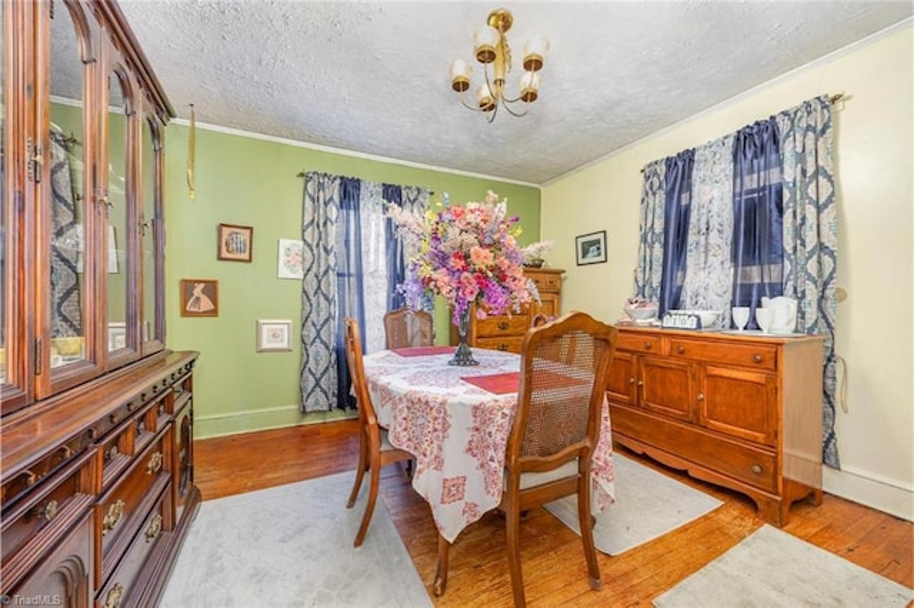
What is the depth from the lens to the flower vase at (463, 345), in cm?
201.4
